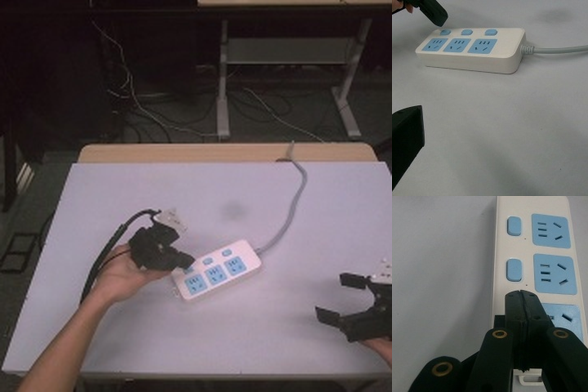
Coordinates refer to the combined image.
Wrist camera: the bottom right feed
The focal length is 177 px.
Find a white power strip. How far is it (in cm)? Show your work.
Location: (501, 249)
Edges: (494, 271), (578, 271)
Size in the image = 578 - 494 = 84 px
True size ~ 6.9 cm
Distance = focal length * true size / size in the image = 177 * 6.9 / 84 = 14.5 cm
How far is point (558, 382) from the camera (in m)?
0.06
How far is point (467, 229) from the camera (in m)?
0.18
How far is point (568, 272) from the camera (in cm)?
14.2
